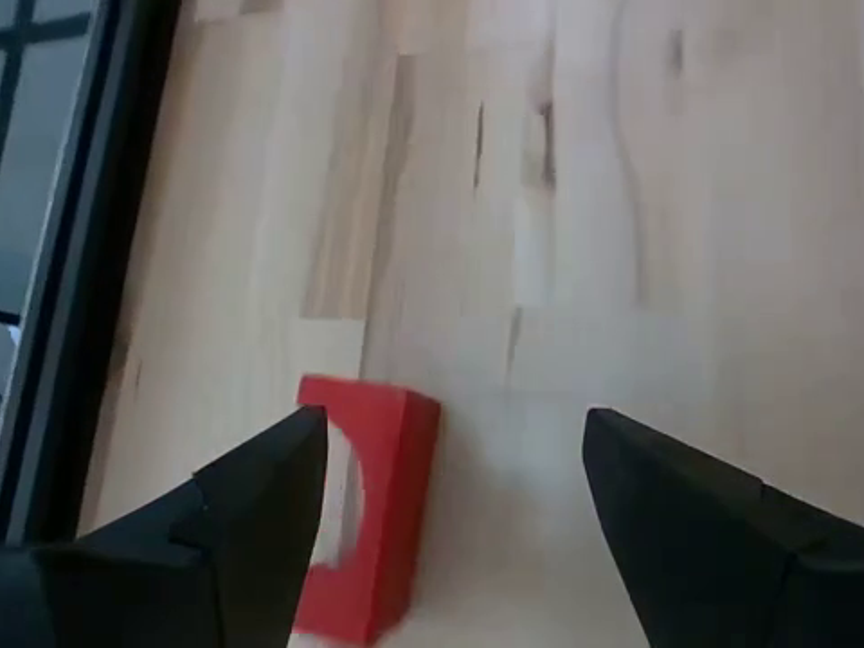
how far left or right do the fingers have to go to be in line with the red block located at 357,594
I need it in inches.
left 0.8 inches

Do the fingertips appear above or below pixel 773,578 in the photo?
above

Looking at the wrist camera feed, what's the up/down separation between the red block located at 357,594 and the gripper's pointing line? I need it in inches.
down 1.9 inches

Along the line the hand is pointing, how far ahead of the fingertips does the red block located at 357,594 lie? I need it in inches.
0.4 inches

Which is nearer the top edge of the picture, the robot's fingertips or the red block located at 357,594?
the robot's fingertips

